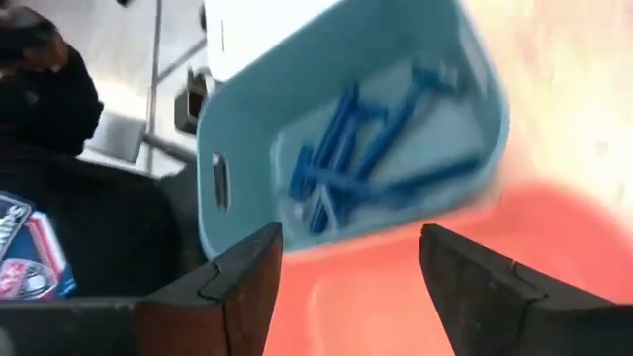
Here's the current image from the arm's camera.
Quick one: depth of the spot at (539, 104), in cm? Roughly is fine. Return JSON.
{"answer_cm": 20}
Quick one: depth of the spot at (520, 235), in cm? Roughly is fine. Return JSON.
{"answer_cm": 19}
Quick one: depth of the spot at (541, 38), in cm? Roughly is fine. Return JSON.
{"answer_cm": 20}
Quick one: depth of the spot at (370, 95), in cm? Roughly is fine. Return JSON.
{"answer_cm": 26}
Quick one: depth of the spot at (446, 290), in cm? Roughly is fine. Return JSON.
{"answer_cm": 9}
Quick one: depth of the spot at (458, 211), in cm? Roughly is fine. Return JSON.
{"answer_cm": 16}
